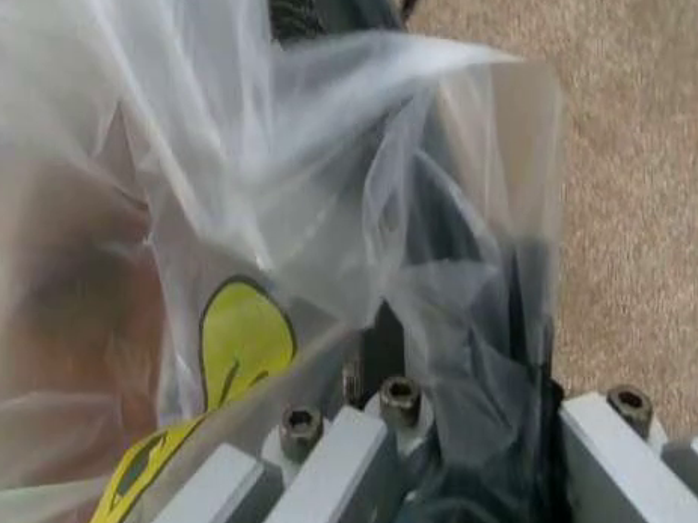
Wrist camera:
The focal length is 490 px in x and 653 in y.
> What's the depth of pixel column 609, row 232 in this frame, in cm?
34.6
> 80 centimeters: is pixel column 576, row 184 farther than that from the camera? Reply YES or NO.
NO
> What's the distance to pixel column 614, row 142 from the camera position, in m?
0.359
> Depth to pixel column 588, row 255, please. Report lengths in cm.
34.7
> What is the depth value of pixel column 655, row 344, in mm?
318
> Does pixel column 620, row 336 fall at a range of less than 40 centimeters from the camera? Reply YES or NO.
YES
